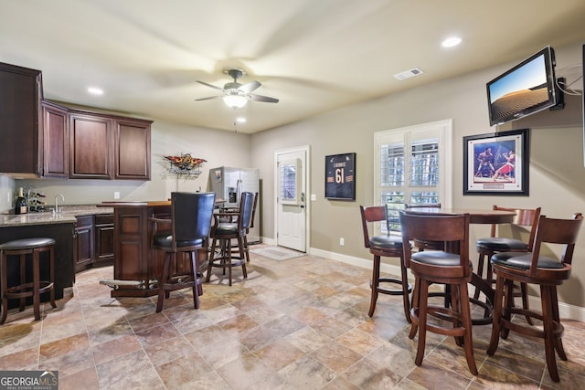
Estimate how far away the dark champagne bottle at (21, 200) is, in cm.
395.5
